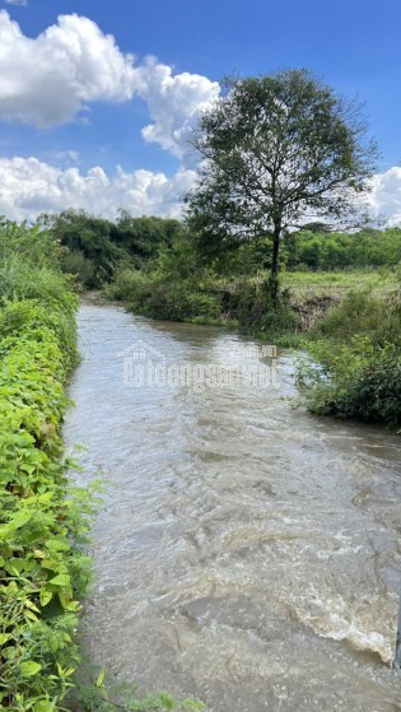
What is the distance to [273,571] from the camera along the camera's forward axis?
391cm

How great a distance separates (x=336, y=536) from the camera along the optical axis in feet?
14.7

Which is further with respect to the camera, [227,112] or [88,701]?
[227,112]

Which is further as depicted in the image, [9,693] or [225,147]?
[225,147]

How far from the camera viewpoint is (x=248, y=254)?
2312 centimetres

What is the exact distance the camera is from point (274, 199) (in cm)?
2097

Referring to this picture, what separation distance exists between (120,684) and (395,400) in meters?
6.17

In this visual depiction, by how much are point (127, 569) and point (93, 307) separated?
1193 inches

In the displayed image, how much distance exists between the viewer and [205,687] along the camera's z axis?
278 centimetres

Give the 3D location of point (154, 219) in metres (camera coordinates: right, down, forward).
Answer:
(-5.30, -15.74, 60.98)

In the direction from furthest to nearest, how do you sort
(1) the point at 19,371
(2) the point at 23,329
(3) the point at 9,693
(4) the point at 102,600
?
(2) the point at 23,329 > (1) the point at 19,371 > (4) the point at 102,600 > (3) the point at 9,693

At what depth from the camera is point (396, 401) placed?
7676 mm

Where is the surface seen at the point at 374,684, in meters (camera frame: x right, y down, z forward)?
(0.94, 1.77, 2.83)

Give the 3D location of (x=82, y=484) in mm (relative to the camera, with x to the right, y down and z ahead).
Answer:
(-1233, 1338, 5478)

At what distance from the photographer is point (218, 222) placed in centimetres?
2200

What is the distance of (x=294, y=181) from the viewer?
2057cm

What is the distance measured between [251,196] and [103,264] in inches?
1351

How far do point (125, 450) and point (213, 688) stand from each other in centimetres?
392

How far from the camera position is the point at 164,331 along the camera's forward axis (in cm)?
2091

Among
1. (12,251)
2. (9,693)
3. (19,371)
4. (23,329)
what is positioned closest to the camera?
(9,693)

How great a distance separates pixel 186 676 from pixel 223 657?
0.26m

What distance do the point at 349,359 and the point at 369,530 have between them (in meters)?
4.25

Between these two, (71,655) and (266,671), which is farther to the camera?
(266,671)
